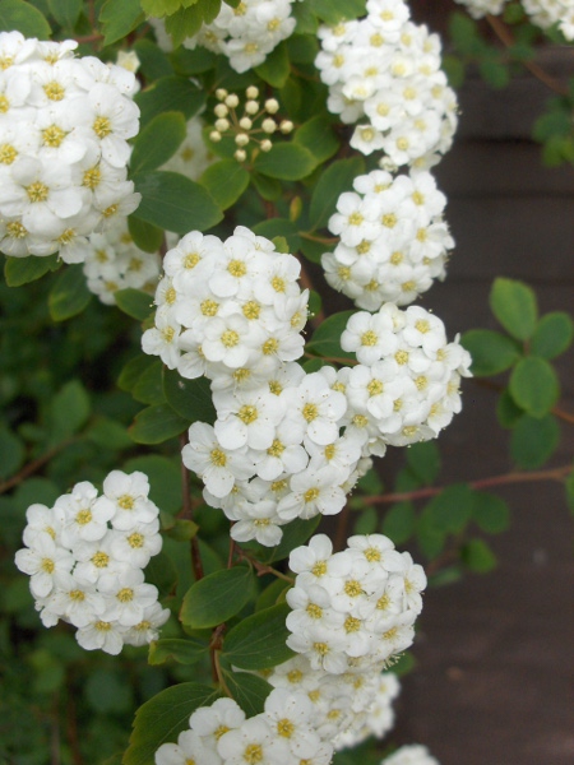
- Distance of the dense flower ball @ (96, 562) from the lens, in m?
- 0.249 m
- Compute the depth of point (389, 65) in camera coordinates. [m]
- 0.283 m
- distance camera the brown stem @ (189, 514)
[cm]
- 27.7 cm
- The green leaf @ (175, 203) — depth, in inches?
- 10.4 in
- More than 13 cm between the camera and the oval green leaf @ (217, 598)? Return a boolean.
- true
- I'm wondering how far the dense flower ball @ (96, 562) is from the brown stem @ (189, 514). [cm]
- 3.4 cm
